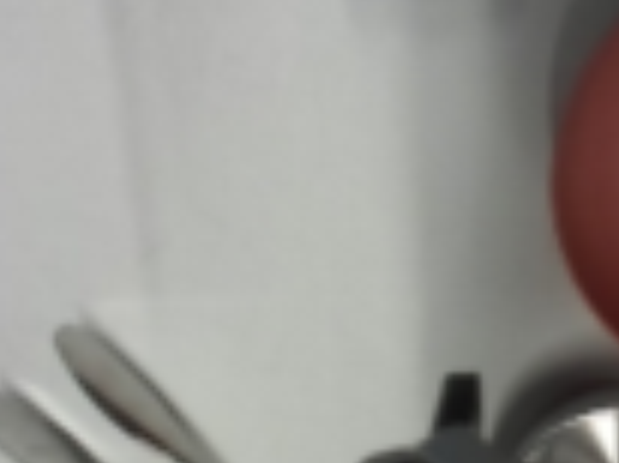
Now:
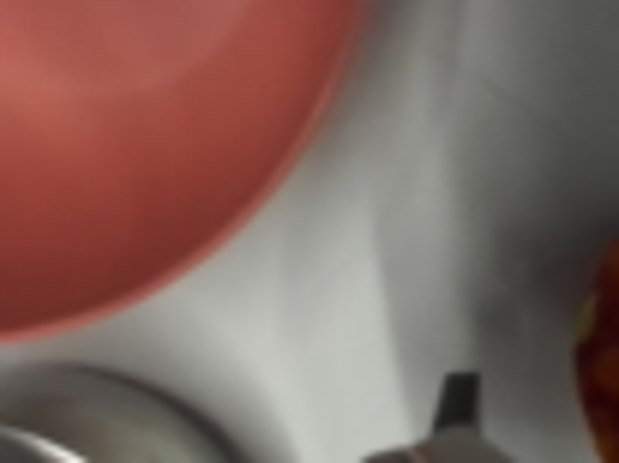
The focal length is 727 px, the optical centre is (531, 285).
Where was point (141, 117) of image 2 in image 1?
out of view
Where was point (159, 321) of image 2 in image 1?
out of view
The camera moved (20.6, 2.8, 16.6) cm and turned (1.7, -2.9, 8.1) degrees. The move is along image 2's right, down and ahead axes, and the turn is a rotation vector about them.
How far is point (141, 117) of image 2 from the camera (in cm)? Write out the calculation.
Match in image 1: out of view, so can't triangulate
Estimated depth ≈ 17.2 cm
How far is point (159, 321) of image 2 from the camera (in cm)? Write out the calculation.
Match in image 1: out of view, so can't triangulate
Estimated depth ≈ 19.2 cm
